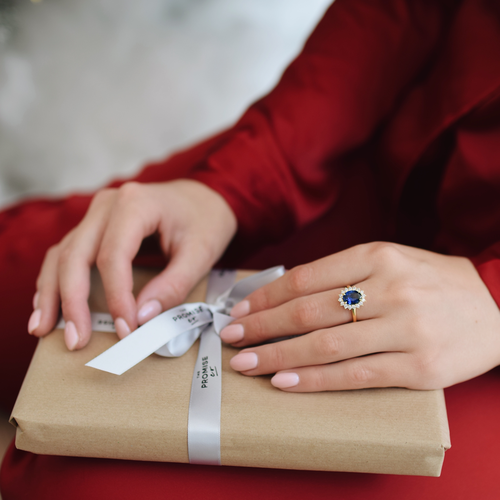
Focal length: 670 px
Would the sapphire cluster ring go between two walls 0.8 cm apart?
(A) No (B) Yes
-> A
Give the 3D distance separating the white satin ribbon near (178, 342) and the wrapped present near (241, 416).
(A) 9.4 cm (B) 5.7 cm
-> B
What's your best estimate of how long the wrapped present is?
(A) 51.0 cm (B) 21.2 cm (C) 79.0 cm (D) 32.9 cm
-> B
